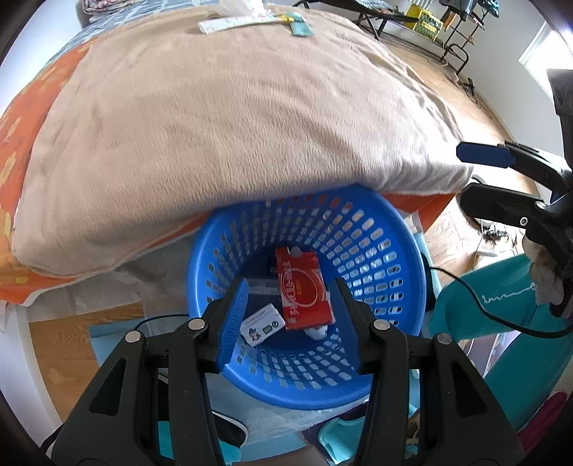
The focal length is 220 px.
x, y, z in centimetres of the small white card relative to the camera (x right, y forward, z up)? (-3.6, 30.8, -14.8)
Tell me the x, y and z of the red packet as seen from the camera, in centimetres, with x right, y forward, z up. (2.9, 35.6, -10.7)
